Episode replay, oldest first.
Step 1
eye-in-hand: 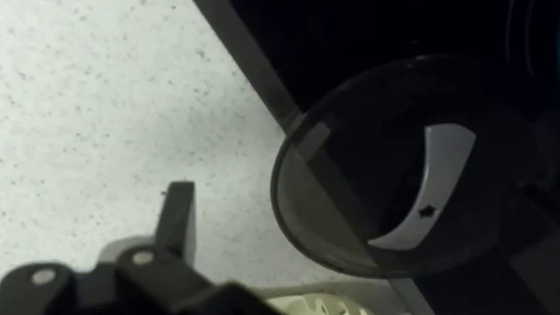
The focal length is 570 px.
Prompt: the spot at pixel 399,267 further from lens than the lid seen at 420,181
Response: Yes.

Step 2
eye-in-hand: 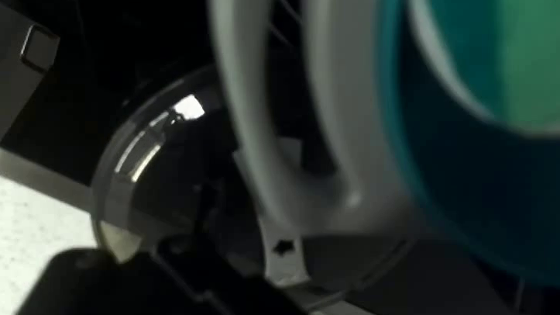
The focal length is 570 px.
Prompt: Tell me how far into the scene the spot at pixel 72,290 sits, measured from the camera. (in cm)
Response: 10.2 cm.

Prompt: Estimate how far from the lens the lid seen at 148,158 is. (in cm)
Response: 15.7 cm.

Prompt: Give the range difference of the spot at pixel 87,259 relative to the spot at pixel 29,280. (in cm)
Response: -8.2 cm.

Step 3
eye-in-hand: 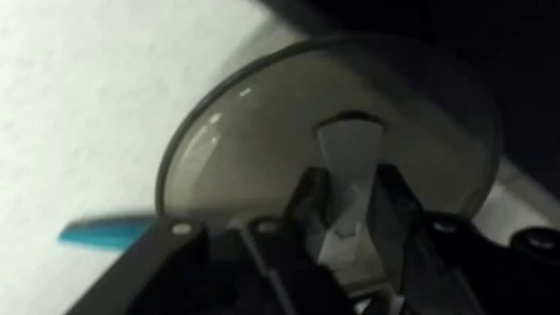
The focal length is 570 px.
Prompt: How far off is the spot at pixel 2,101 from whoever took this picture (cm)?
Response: 18.8 cm.

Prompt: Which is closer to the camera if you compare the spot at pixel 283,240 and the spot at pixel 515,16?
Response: The spot at pixel 283,240.

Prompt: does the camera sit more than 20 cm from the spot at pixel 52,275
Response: Yes.

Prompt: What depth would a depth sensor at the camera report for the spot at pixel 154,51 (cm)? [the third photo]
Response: 18.4 cm.

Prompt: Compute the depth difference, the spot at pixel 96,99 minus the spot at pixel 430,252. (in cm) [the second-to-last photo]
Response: -7.2 cm.

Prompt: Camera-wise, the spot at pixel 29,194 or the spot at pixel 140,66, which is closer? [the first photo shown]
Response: The spot at pixel 140,66.

